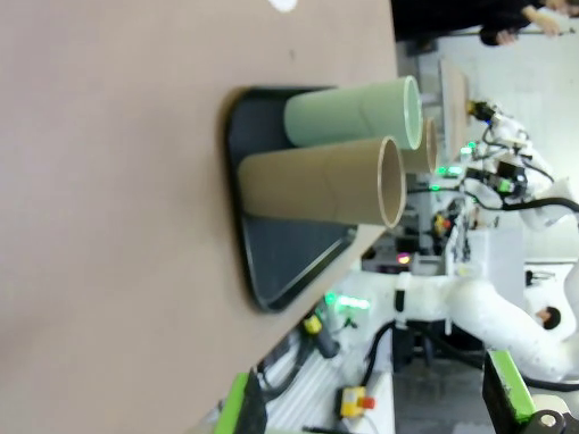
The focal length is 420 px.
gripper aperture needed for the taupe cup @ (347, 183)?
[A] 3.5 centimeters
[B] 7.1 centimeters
B
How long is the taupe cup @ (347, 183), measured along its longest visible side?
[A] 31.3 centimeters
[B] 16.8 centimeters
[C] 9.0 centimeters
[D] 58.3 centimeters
B
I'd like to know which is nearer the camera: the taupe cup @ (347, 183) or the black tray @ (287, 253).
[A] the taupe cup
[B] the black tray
A
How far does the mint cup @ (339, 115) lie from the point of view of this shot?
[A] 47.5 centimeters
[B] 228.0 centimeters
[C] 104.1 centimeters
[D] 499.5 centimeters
A
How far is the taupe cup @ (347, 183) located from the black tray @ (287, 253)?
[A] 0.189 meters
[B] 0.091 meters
A
